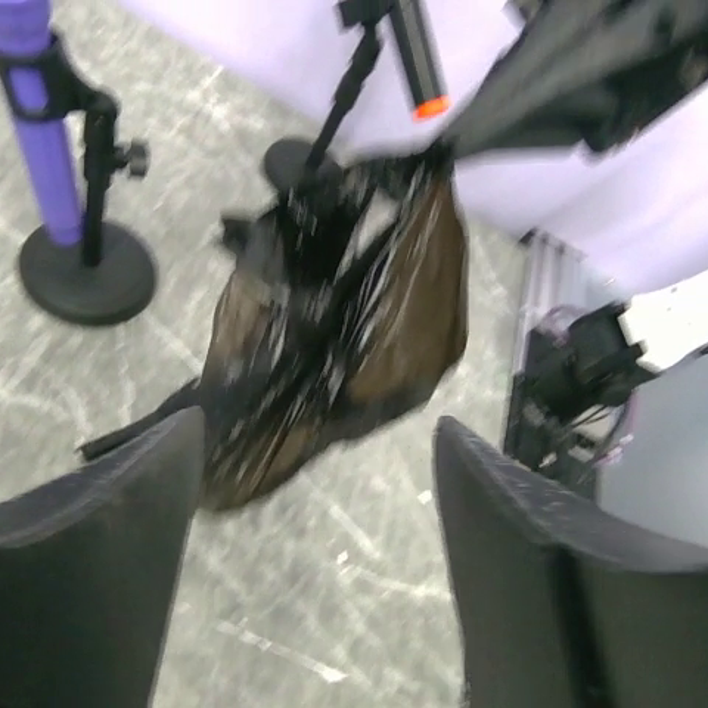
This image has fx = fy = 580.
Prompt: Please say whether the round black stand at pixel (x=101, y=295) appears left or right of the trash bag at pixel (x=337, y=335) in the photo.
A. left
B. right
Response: A. left

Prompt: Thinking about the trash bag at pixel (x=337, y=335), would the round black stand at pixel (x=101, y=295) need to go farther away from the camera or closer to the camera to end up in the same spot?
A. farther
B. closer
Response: B. closer

